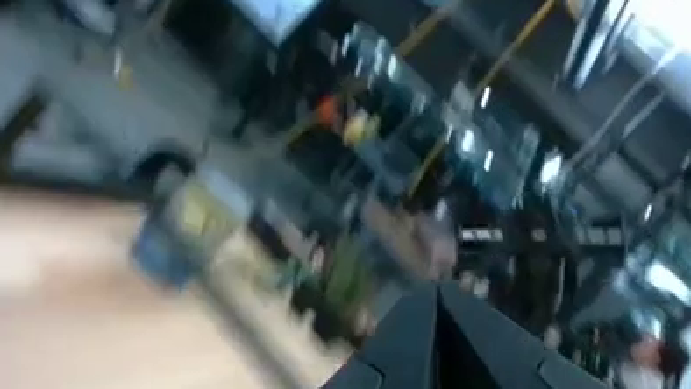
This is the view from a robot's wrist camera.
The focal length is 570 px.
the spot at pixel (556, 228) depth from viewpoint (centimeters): 63
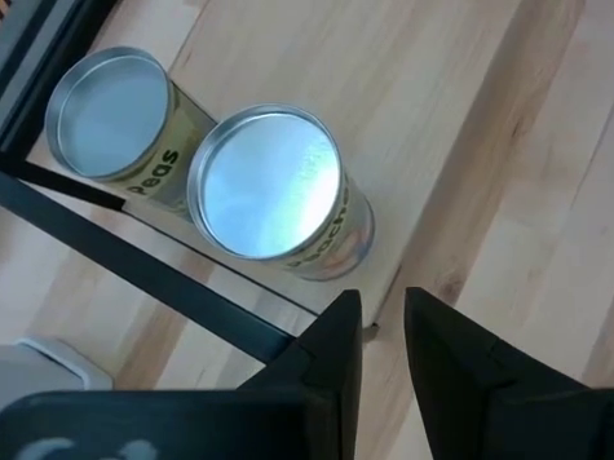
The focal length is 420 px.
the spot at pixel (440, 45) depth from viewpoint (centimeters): 27
